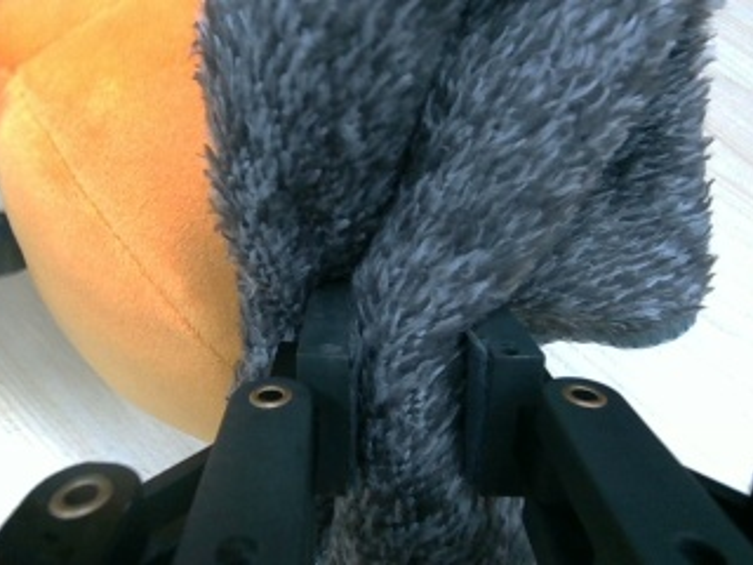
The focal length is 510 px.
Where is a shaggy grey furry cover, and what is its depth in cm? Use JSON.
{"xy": [457, 158], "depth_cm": 7.8}
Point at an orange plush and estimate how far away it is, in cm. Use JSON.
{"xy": [57, 83], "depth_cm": 10.4}
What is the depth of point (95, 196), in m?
0.120
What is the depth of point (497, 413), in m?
0.076
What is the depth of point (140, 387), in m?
0.110
